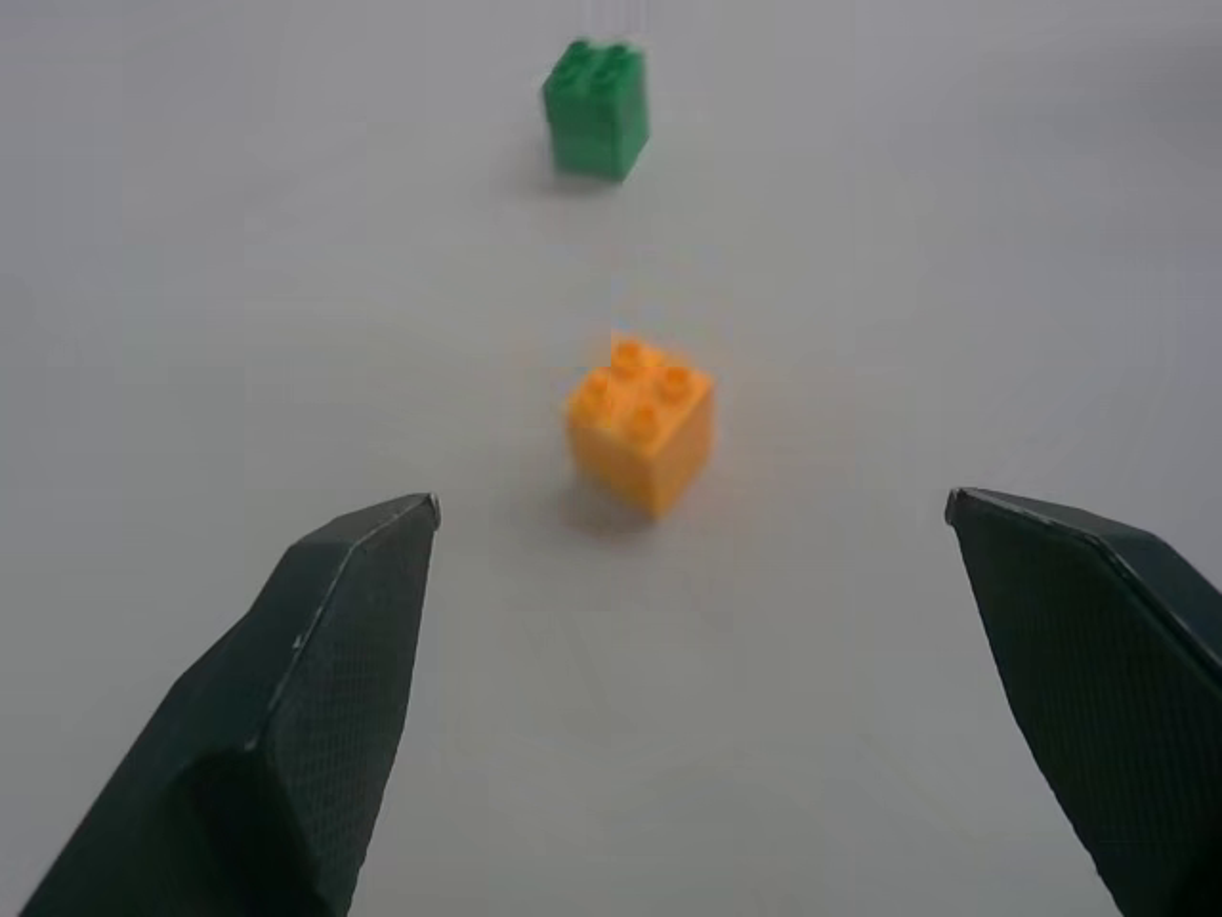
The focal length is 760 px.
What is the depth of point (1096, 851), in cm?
6.9
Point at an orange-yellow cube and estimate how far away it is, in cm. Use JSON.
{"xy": [642, 423], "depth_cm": 18.8}
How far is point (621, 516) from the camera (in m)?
0.217
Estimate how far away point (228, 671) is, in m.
0.060
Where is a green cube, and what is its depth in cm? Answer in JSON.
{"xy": [598, 107], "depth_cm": 26.7}
